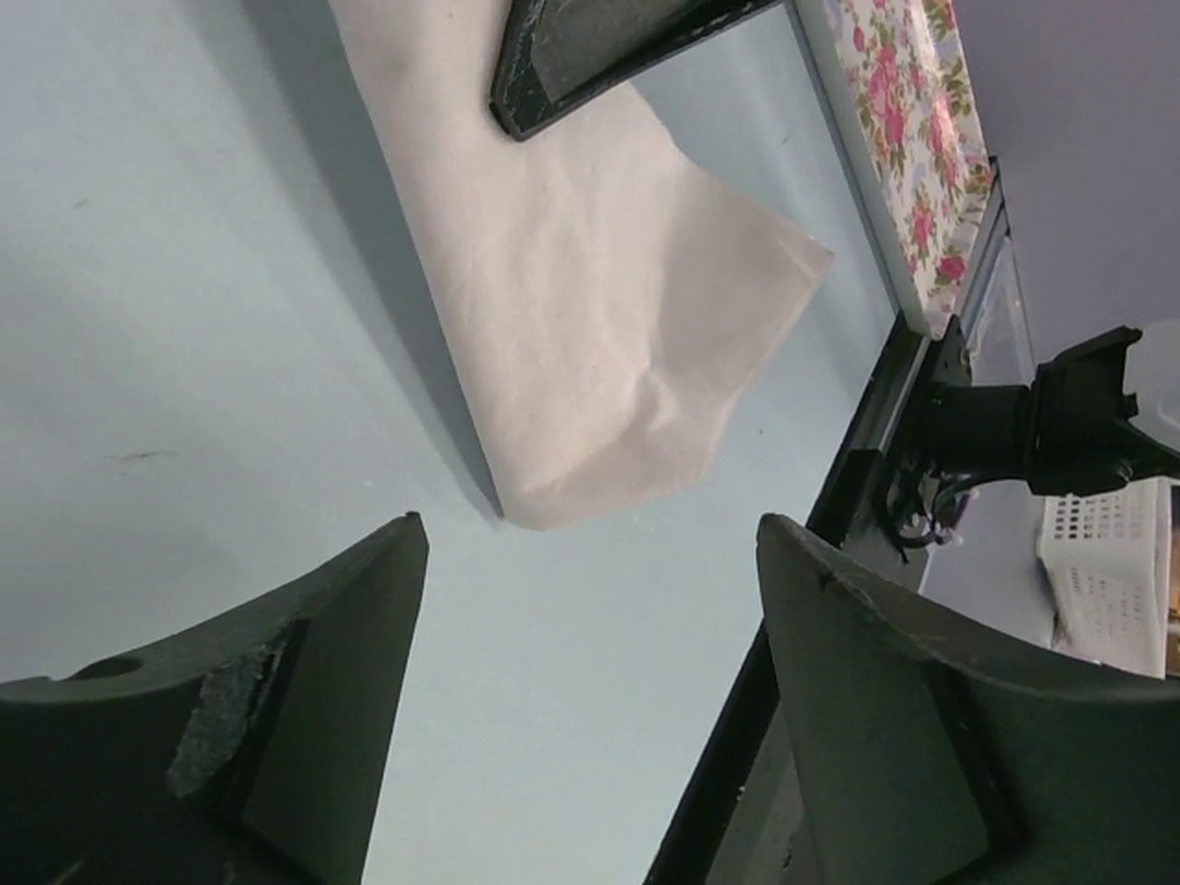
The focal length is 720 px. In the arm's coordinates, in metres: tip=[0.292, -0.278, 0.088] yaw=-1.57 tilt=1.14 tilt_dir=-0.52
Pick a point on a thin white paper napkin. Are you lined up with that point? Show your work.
Thin white paper napkin: at (616, 294)
Where the gripper would land if lowered straight down: (383, 516)
Gap right in the image ≈ 0.056 m
Gap up in the image ≈ 0.066 m
Image right, in the arm's axes = (cos(yaw), sin(yaw)) = (cos(-1.57), sin(-1.57)) = (0.001, -1.000)
Image up, in the arm's axes = (-sin(yaw), cos(yaw)) = (1.000, 0.001)
Move = gap right × image right + gap up × image up = 0.056 × (0.001, -1.000) + 0.066 × (1.000, 0.001) = (0.066, -0.056) m
New position = tip + move = (0.292, -0.278) + (0.066, -0.056) = (0.358, -0.334) m
Distance to move = √(0.066² + (-0.056)²) = 0.087 m
Lined up (within 0.02 m)? 0.087 ≥ 0.02, so no
